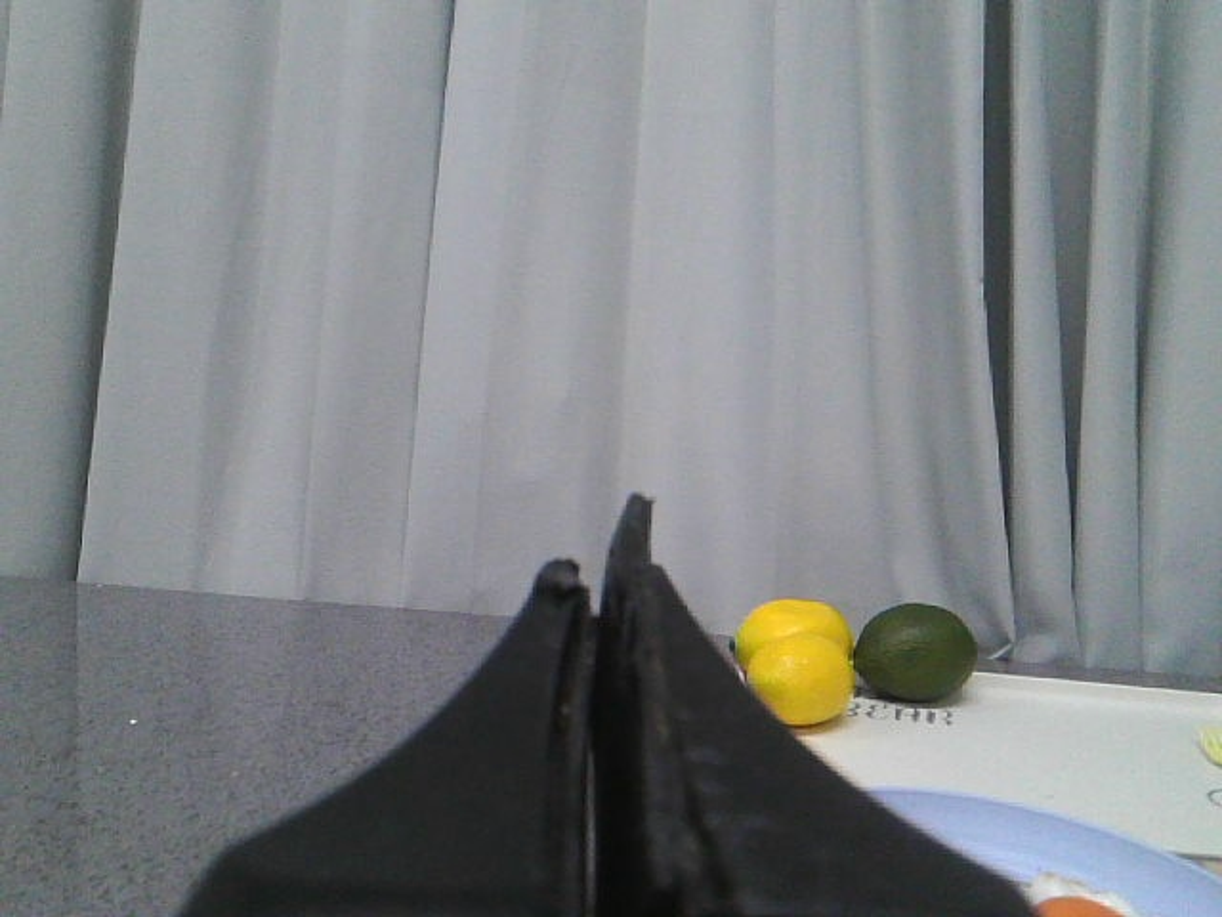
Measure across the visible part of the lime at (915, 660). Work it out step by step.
Real size: about 6.5 cm
Edges: (915, 604), (915, 700)
Size in pixels = 700 - 604 = 96 px
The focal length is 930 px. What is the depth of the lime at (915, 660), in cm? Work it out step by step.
Depth = focal length * real size / size in pixels = 930 * 6.5 / 96 = 63.0 cm
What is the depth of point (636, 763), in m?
0.081
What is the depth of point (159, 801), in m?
0.449
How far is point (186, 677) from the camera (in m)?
0.623
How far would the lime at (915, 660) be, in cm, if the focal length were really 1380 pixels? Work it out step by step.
Depth = focal length * real size / size in pixels = 1380 * 6.5 / 96 = 93.4 cm
